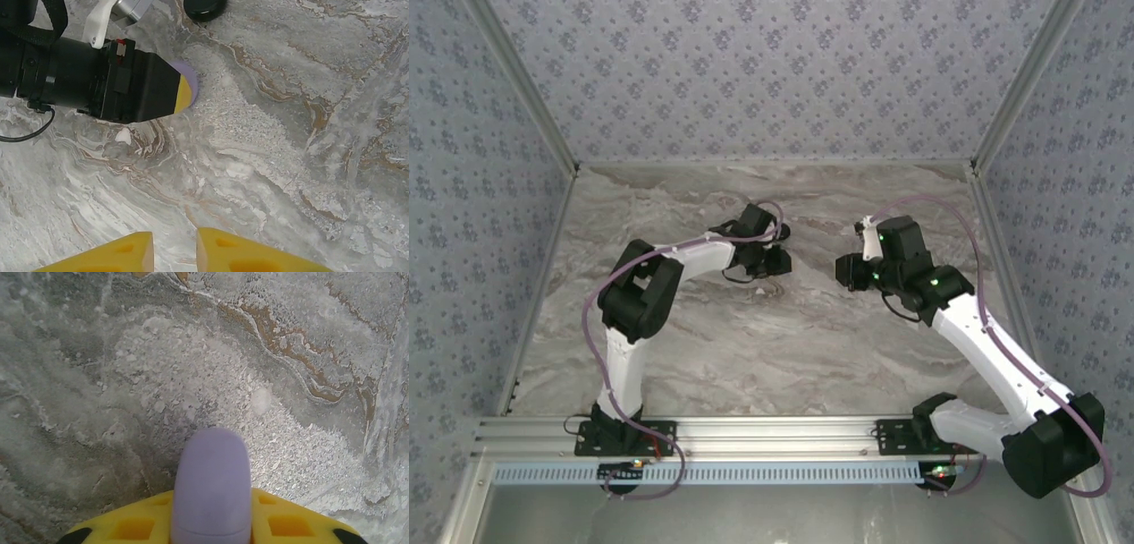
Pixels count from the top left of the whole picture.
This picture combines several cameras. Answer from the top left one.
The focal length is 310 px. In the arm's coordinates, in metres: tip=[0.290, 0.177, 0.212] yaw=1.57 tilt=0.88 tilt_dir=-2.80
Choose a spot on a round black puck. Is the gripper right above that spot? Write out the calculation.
Round black puck: pixel (205, 0)
Spot straight below the gripper: (262, 242)
Gap right in the image ≈ -0.027 m
Gap up in the image ≈ 0.247 m
Image right, in the arm's axes = (cos(yaw), sin(yaw)) = (cos(1.57), sin(1.57)) = (0.001, 1.000)
Image up, in the arm's axes = (-sin(yaw), cos(yaw)) = (-1.000, 0.001)
Move = gap right × image right + gap up × image up = -0.027 × (0.001, 1.000) + 0.247 × (-1.000, 0.001) = (-0.247, -0.027) m
New position = tip + move = (0.290, 0.177) + (-0.247, -0.027) = (0.043, 0.150) m
Distance to move = √((-0.247)² + (-0.027)²) = 0.248 m
Lined up (within 0.02 m)? 0.248 ≥ 0.02, so no
